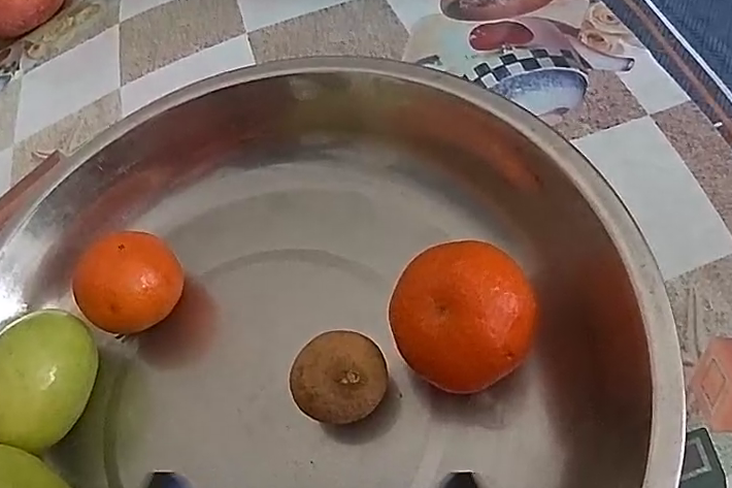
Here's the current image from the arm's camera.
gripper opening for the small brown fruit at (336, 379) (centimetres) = 2.6
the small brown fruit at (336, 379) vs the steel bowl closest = small brown fruit
